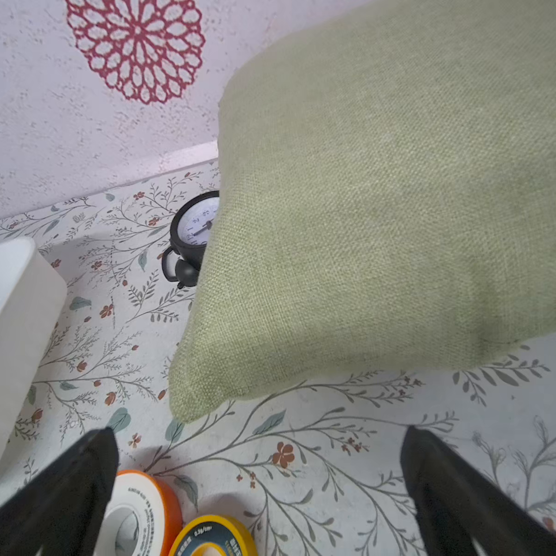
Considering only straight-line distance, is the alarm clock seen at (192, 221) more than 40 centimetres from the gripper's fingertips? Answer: no
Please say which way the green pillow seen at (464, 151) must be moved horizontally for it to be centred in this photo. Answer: left
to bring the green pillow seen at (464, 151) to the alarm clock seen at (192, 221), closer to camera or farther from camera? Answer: farther
